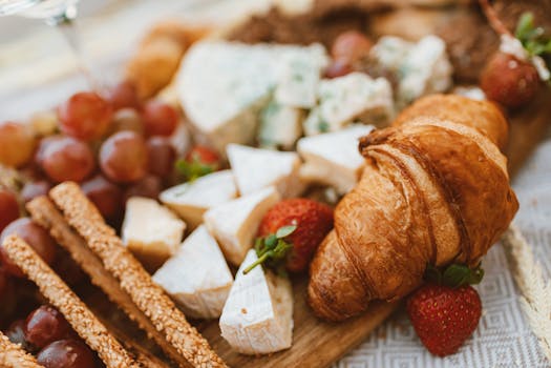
Q: What would you say the width of the strawberry at pixel 446,310 is (cm)? Tell me briefly.
A: 2.9 cm
Q: Measure the width of the red grape at pixel 85,116 from the image. Answer in cm. Tell me briefly.
A: Roughly 2.4 cm.
Q: The red grape at pixel 85,116 and the green leaf garnish at pixel 453,276: which one is nearer to the camera? Tell me briefly.
A: Going with the green leaf garnish.
Q: Please work out how wide the croissant at pixel 415,204 is. Answer in cm. Tell me briefly.
A: Close to 6.3 cm.
Q: the cheese cube at pixel 258,311 how wide
Answer in cm. Tell me briefly.
A: I'd put it at 2.8 cm.
Q: Between the red grape at pixel 85,116 and the green leaf garnish at pixel 453,276, how far is it (cm)? Tell me briefly.
A: Around 19.1 cm.
